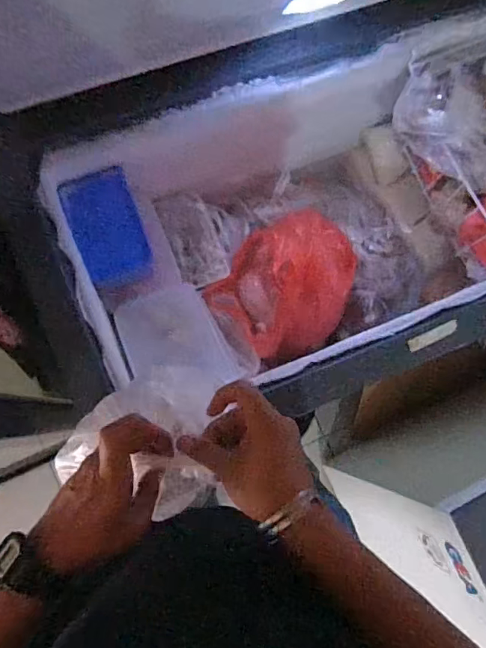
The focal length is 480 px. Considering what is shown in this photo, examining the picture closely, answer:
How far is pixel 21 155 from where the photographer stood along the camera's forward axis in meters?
0.71

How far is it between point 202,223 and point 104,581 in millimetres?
759

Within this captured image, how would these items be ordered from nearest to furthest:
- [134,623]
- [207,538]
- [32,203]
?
[134,623] < [207,538] < [32,203]

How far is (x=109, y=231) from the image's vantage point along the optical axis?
87.0 cm

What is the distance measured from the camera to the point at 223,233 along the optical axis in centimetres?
110.6

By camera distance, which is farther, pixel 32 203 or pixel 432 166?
pixel 432 166

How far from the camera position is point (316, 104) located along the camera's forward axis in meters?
1.09

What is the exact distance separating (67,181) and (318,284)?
50.3 centimetres

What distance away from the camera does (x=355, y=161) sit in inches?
45.42

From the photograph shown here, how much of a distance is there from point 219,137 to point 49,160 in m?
0.39

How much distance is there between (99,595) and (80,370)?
0.35 meters

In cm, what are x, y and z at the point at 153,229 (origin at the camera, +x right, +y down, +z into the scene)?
(-17.3, -18.1, 94.5)

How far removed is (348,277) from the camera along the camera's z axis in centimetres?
100.6

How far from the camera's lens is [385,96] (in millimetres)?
1086

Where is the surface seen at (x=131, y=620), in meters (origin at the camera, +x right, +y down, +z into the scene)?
(-0.100, 0.266, 0.418)

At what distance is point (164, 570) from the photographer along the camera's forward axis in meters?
0.44

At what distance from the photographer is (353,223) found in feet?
3.72

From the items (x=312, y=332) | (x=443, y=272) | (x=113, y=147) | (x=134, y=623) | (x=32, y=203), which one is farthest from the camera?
(x=443, y=272)

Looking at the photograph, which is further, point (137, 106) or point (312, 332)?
point (312, 332)

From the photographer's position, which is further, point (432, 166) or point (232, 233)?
point (232, 233)

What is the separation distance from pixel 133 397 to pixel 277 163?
0.74m

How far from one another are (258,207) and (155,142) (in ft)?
0.96

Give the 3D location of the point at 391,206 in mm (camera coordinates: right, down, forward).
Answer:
(354, -278, 1162)
